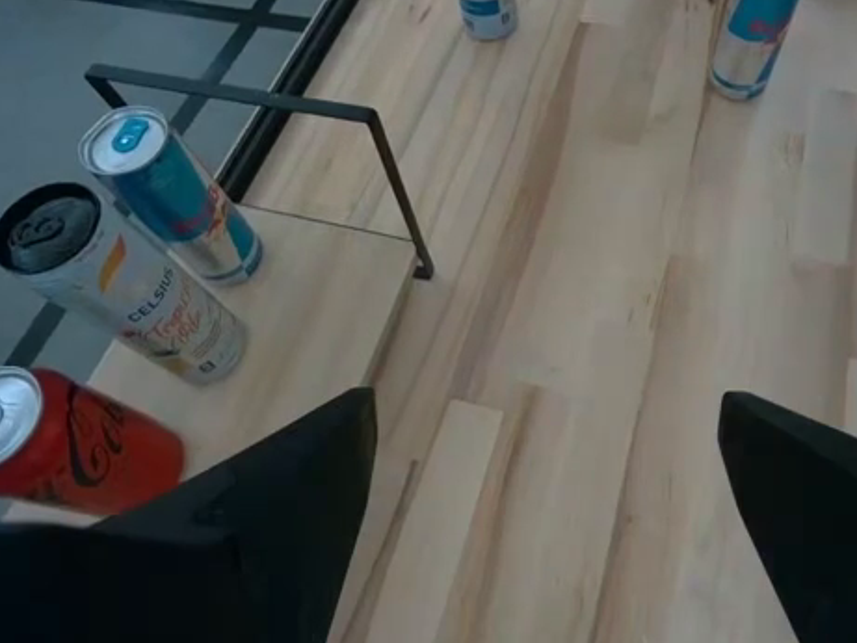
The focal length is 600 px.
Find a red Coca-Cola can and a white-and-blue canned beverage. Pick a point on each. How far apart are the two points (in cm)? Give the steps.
Red Coca-Cola can: at (32, 441), depth ≈ 28.5 cm
White-and-blue canned beverage: at (136, 155), depth ≈ 34.5 cm
Offset across the image ≈ 15.4 cm
Depth offset = 34.5 − 28.5 = 6.0 cm
Straight-line distance = √(offset across the image² + depth offset²) = √(15.4² + 6.0²) = 16.5 cm
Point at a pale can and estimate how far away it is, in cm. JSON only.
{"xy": [65, 242], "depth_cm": 29.3}
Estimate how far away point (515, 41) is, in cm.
61.6
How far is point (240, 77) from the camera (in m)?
1.860
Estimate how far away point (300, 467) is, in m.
0.072
